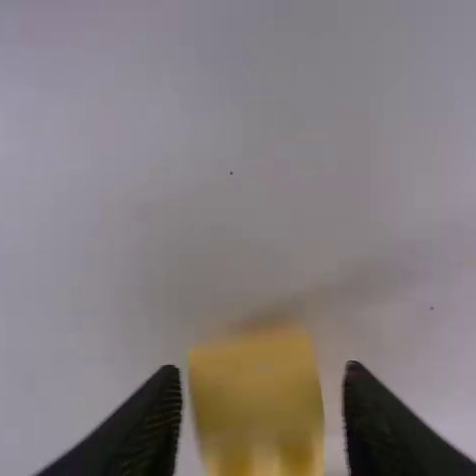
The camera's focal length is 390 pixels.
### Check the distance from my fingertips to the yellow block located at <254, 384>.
Roughly 0.4 inches.

